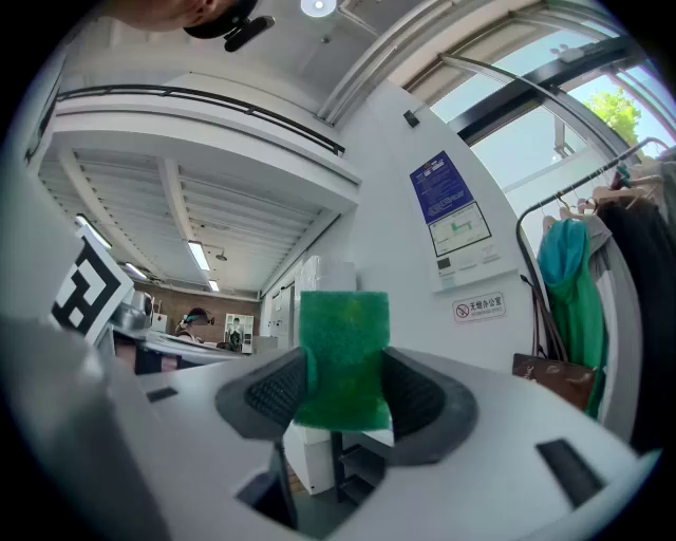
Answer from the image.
### Is the spot at pixel <399, 224> at a shallower depth than the spot at pixel <390, 364>?
1) Yes
2) No
2

### Is the spot at pixel <303, 358> at a shallower depth than the spot at pixel <353, 125>?
1) No
2) Yes
2

### Is the spot at pixel <323, 398> at a shallower depth than the spot at pixel <317, 259>?
1) No
2) Yes
2

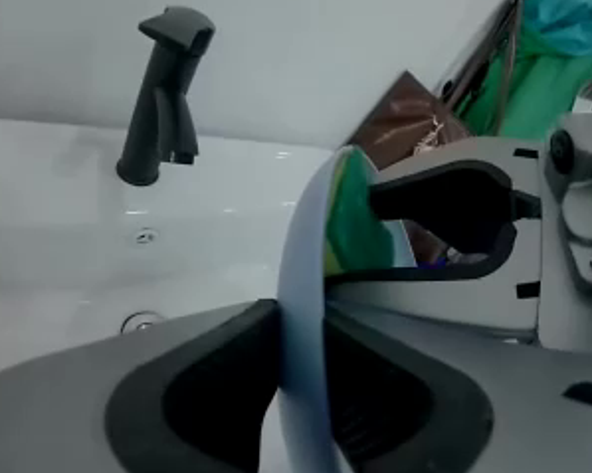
### Is the spot at pixel <436, 392> at a shallower depth than the spot at pixel <72, 121>?
1) No
2) Yes
2

### Is the spot at pixel <549, 218> at a shallower depth than the spot at pixel <98, 40>?
1) No
2) Yes
2

### Is the spot at pixel <345, 283> at a shallower depth than the spot at pixel <101, 210>?
1) No
2) Yes
2

